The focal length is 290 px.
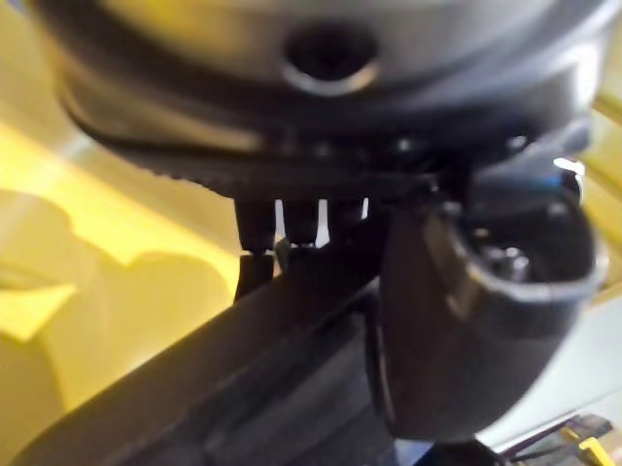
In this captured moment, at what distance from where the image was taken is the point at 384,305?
2.76 inches

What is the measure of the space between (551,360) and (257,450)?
0.064 metres

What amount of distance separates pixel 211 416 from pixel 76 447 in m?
0.025

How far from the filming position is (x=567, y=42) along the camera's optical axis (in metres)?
0.037

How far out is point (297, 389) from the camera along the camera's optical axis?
7.0 cm

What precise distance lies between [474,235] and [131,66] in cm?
6.1

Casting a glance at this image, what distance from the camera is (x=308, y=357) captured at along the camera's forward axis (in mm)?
70

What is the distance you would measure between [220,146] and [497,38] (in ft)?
0.148

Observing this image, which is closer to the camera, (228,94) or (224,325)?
(228,94)

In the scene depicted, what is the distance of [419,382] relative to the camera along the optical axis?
6.4 cm

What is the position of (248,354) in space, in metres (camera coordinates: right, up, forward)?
(-0.017, -0.023, 0.065)

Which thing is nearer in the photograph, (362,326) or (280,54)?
(280,54)

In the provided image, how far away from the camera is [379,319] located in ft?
0.244

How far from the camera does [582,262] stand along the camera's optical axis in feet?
0.147

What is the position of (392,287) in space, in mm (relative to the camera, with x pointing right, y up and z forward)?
(15, -9, 66)

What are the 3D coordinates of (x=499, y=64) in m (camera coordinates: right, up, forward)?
(0.024, 0.026, 0.041)

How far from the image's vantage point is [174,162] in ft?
0.186

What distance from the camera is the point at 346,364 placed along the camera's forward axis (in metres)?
0.076

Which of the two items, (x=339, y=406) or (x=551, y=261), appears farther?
(x=339, y=406)

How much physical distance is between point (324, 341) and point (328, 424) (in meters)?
0.022

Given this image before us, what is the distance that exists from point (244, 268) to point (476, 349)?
8.9cm
